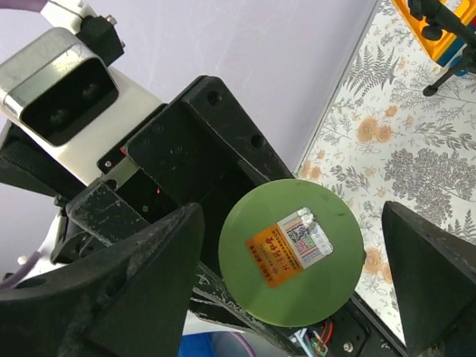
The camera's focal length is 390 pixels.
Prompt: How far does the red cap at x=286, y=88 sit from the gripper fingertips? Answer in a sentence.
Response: The camera can't see the red cap from here.

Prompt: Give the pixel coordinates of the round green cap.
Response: x=290, y=252

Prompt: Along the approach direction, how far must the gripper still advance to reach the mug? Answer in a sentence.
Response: I don't see the mug anywhere in the frame.

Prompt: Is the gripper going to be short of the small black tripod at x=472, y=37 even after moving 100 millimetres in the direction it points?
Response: yes

